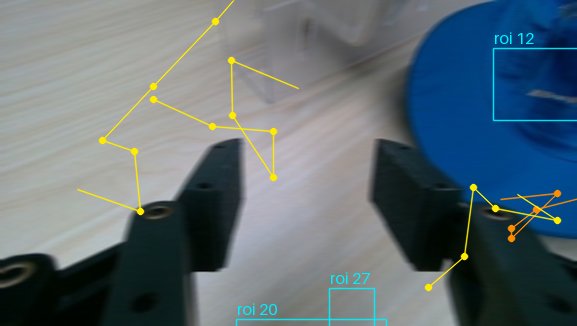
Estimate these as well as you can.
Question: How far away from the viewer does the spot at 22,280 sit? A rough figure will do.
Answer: 55 mm

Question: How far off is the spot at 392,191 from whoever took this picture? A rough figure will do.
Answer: 95 mm

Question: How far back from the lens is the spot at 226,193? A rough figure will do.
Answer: 83 mm

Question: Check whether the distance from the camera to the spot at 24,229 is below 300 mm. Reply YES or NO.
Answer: YES

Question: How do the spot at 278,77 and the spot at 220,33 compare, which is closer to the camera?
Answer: the spot at 278,77

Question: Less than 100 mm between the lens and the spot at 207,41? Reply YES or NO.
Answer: NO

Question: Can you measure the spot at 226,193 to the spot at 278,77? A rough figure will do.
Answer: 128 mm

